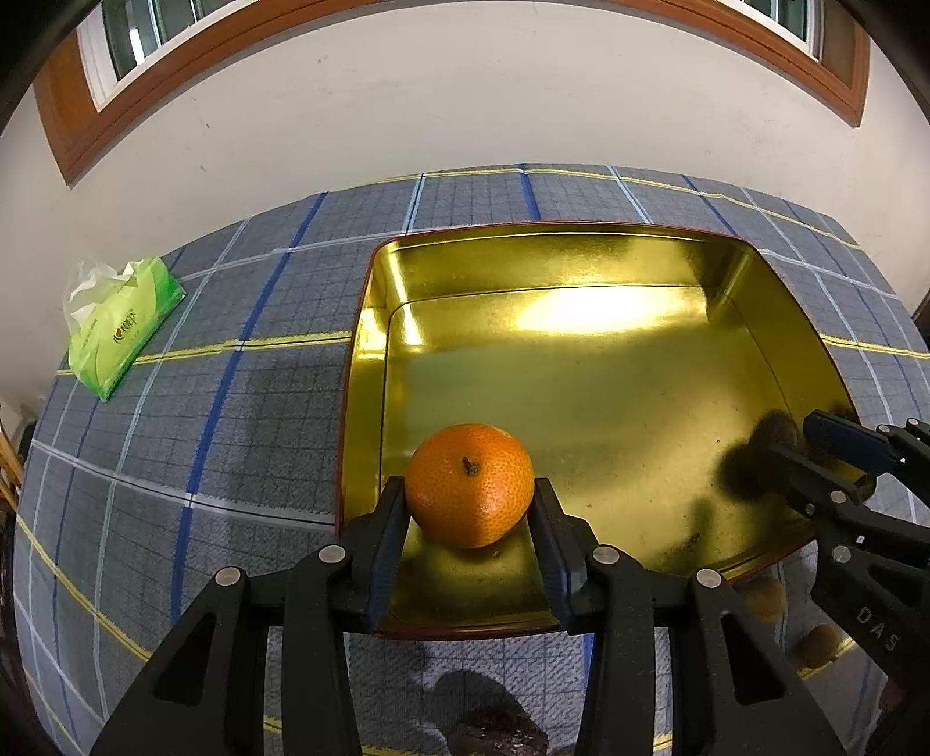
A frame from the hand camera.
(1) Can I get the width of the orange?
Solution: 1.5in
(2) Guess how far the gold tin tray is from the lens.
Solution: 7.2in
